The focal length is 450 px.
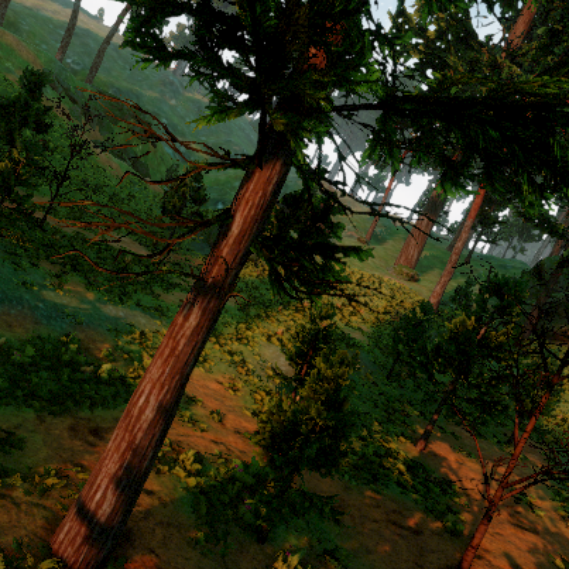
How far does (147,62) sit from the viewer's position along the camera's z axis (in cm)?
447

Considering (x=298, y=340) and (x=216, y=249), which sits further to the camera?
(x=298, y=340)

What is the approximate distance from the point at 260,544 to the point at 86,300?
10.1 meters

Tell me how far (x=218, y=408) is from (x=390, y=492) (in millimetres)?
4984

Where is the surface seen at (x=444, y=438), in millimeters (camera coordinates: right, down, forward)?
(5592, 5455, 16474)

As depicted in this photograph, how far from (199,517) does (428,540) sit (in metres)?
5.34

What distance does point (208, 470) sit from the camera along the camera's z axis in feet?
30.9

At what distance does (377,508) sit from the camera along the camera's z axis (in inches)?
416

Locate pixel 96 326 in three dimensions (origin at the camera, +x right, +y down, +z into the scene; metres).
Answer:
(-5.97, 1.34, 13.93)

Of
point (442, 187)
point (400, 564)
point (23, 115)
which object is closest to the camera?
point (442, 187)

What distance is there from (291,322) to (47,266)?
420 inches

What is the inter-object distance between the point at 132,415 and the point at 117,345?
8.93 meters

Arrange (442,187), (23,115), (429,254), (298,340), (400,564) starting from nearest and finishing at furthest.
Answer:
(442,187)
(400,564)
(298,340)
(23,115)
(429,254)

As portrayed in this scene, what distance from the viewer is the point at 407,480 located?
12440 mm

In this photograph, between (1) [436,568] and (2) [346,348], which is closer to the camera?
(1) [436,568]

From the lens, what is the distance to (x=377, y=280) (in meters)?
37.1

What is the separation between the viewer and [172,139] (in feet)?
16.2

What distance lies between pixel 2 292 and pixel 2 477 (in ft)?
24.7

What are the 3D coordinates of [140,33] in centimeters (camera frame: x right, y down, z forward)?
(-137, -237, 417)

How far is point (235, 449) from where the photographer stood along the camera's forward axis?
1077cm

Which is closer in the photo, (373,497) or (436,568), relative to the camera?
(436,568)

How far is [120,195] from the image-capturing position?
32.8 meters

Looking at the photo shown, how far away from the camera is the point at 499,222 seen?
54300mm
